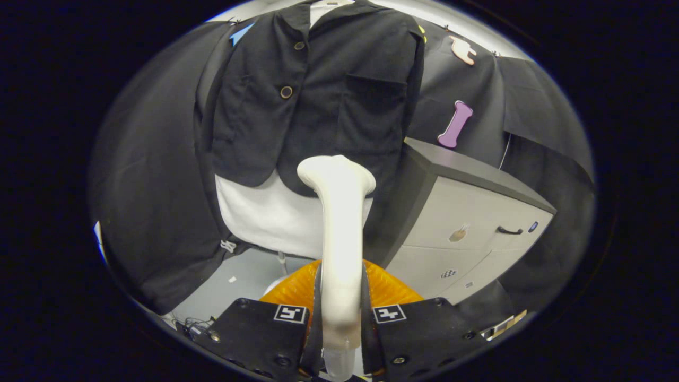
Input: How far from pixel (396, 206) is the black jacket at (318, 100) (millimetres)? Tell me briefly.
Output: Roughly 240 millimetres in a straight line.
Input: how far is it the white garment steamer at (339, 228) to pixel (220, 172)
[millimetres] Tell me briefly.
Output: 308 millimetres
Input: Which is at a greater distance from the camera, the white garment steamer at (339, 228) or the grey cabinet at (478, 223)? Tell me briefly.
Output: The grey cabinet, I'd say.
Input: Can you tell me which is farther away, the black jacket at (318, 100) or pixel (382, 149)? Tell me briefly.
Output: pixel (382, 149)
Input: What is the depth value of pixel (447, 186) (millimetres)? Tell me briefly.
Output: 210 millimetres or so.
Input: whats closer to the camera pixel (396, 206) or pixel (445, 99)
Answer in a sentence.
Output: That would be pixel (396, 206).
